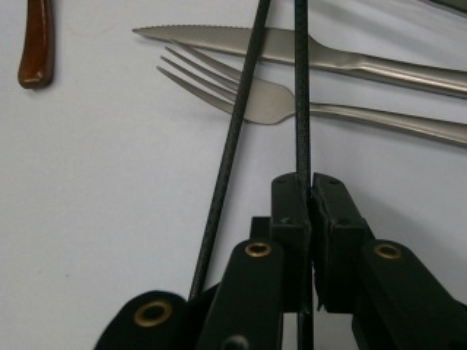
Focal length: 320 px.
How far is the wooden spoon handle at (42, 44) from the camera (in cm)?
18.1
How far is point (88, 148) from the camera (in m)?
0.16
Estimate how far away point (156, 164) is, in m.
0.15
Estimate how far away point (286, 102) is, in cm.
15.1
